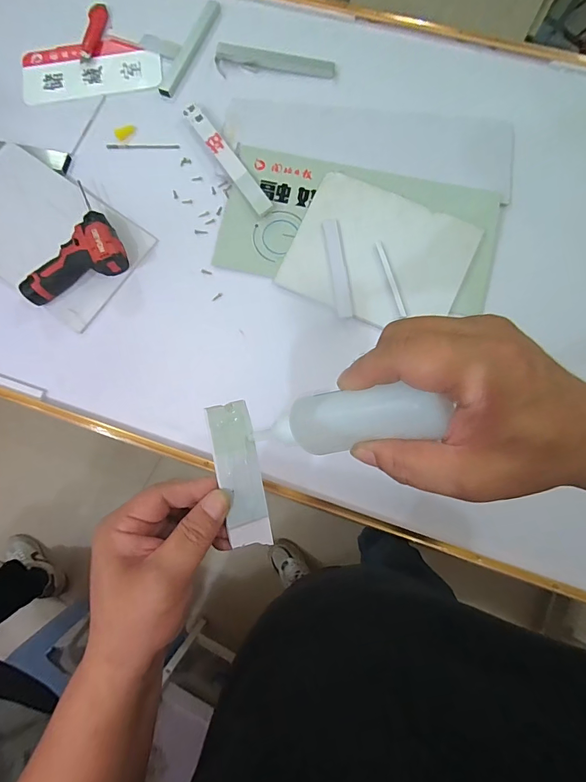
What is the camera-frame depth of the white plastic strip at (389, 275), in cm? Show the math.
Opposite edges: (377, 242), (404, 318)
Real size parallel to the image plane ~ 14.3 cm
Size in the image = sqrt((404 - 377)**2 + (318 - 242)**2) = 81 px
Focal length ~ 390 px
Distance from the camera = focal length * real size / size in the image = 390 * 14.3 / 81 = 68.9 cm
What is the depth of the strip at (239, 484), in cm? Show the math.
Opposite edges: (225, 404), (251, 545)
Real size parallel to the image plane ~ 10.4 cm
Size in the image = sqrt((251 - 225)**2 + (545 - 404)**2) = 143 px
Distance from the camera = focal length * real size / size in the image = 390 * 10.4 / 143 = 28.4 cm
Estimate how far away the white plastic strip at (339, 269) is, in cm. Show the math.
Opposite edges: (330, 219), (346, 318)
Real size parallel to the image plane ~ 17.9 cm
Size in the image = sqrt((346 - 330)**2 + (318 - 219)**2) = 100 px
Distance from the camera = focal length * real size / size in the image = 390 * 17.9 / 100 = 69.8 cm
